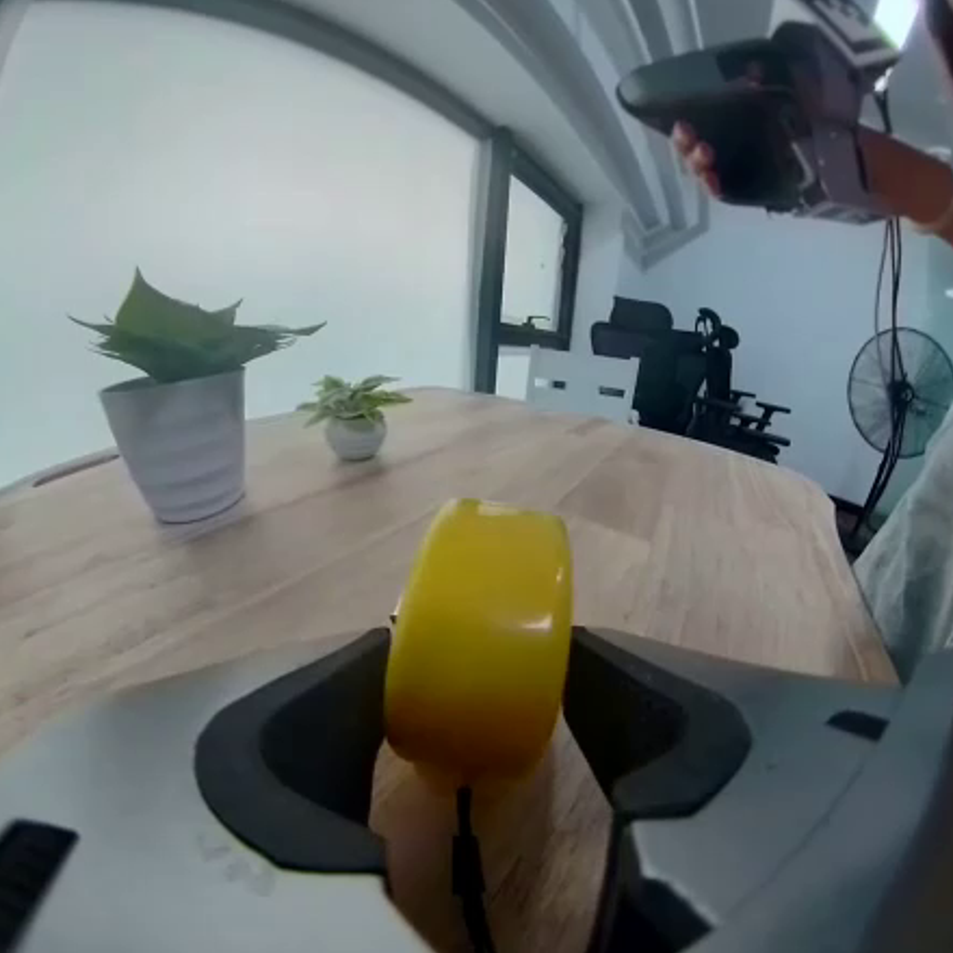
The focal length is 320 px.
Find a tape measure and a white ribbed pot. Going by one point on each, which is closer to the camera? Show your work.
Tape measure: at (481, 637), depth: about 6.3 cm
White ribbed pot: at (358, 440), depth: about 28.9 cm
Compare the depths: 6.3 < 28.9
Answer: tape measure
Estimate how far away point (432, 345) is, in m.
1.180
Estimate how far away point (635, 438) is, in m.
0.446
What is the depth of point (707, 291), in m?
1.969
